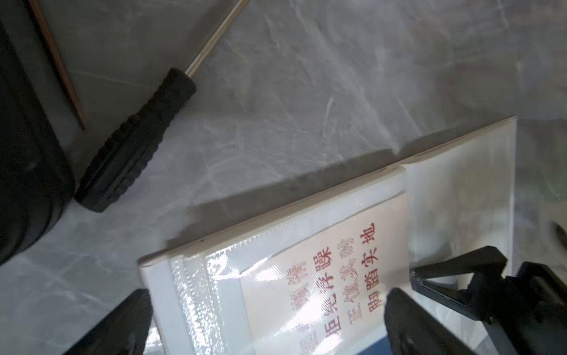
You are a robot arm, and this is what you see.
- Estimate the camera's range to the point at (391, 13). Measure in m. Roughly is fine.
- 0.19 metres
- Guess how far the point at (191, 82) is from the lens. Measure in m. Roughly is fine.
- 0.12 metres
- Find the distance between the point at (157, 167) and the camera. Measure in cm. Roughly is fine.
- 13 centimetres
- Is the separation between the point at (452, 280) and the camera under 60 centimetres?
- yes
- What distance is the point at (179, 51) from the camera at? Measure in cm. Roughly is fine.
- 12 centimetres
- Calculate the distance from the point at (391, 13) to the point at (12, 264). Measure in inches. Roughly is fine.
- 11 inches
